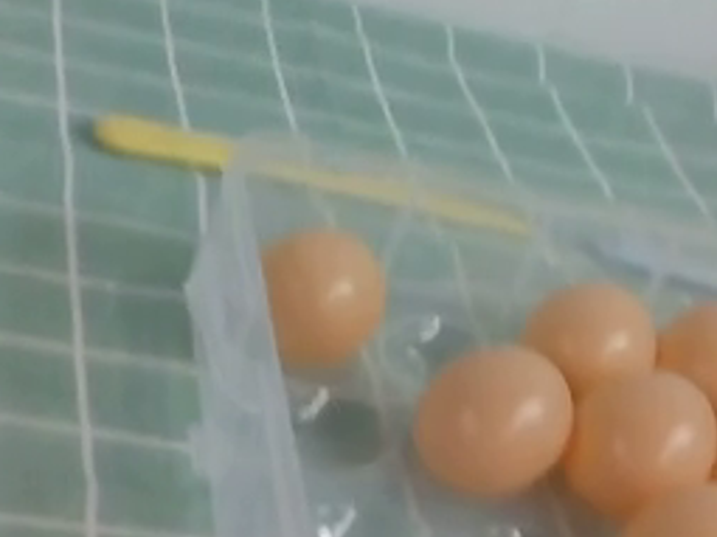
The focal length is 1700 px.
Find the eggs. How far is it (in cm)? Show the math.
Location: (493, 420)
Edges: (414, 420), (572, 420)
Size in the image = 572 − 414 = 158 px
Physical size ≈ 4.6 cm
Distance from the camera = focal length × physical size / size in the image = 1700 × 4.6 / 158 = 49.5 cm
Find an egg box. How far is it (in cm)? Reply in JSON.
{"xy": [254, 448], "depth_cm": 40.9}
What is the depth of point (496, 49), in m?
0.853
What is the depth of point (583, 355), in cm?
52.3
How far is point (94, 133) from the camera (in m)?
0.662
